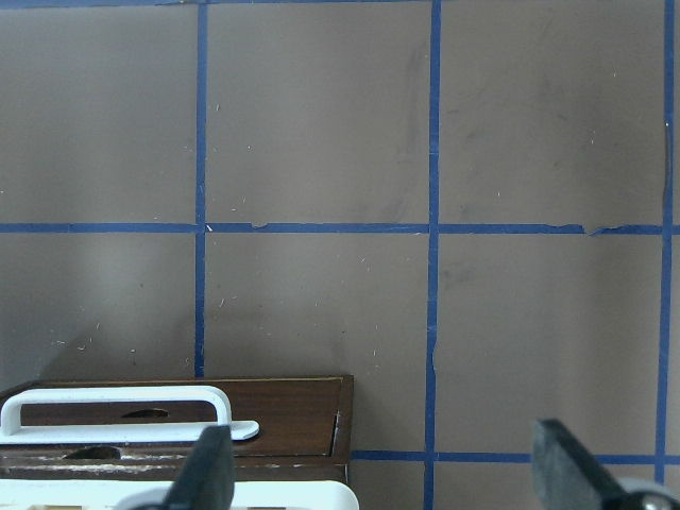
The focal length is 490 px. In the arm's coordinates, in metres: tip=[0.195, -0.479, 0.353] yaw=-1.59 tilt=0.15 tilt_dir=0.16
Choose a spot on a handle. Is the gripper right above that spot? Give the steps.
Handle: at (15, 432)
Spot straight below the gripper: (366, 326)
Gap right in the image ≈ -0.285 m
Gap up in the image ≈ -0.068 m
Image right, in the arm's axes = (cos(yaw), sin(yaw)) = (cos(-1.59), sin(-1.59)) = (-0.019, -1.000)
Image up, in the arm's axes = (-sin(yaw), cos(yaw)) = (1.000, -0.019)
Move = gap right × image right + gap up × image up = -0.285 × (-0.019, -1.000) + (-0.068) × (1.000, -0.019) = (-0.063, 0.286) m
New position = tip + move = (0.195, -0.479) + (-0.063, 0.286) = (0.132, -0.193) m
Length of the move = √((-0.063)² + 0.286²) = 0.293 m
Lined up (within 0.02 m)? 0.293 ≥ 0.02, so no
